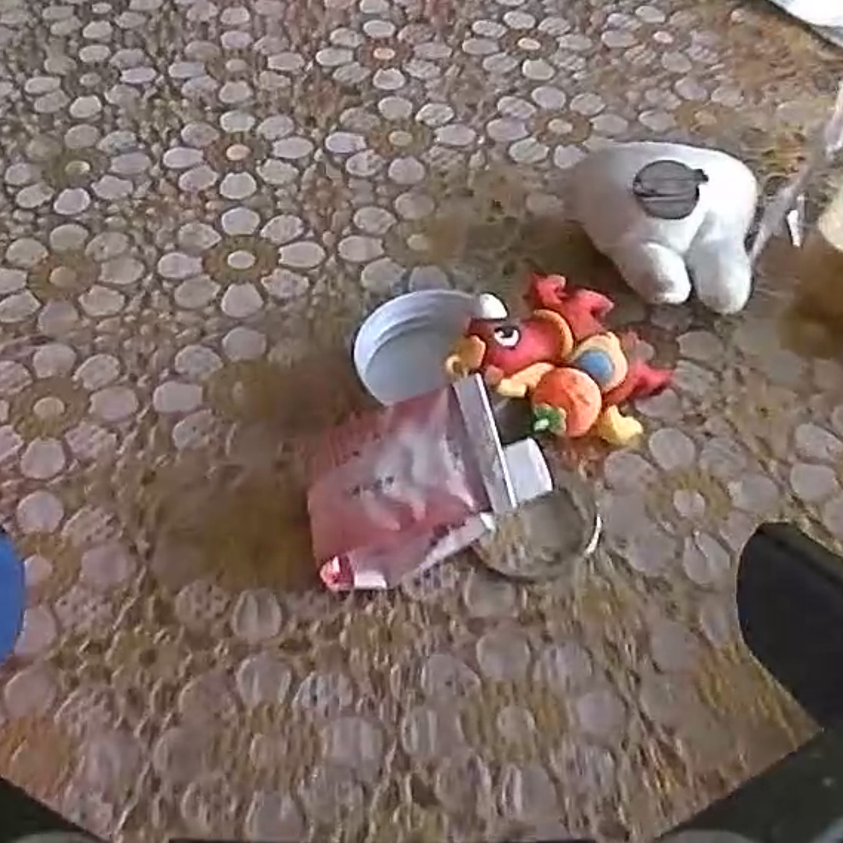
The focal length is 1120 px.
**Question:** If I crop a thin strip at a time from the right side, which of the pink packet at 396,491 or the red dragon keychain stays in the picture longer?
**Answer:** the pink packet

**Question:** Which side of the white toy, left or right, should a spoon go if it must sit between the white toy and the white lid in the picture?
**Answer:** left

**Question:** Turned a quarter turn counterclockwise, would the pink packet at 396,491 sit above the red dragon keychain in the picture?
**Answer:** no

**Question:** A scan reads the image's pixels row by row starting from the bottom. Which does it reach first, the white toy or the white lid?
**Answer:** the white lid

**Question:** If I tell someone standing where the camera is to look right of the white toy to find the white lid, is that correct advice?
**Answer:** no

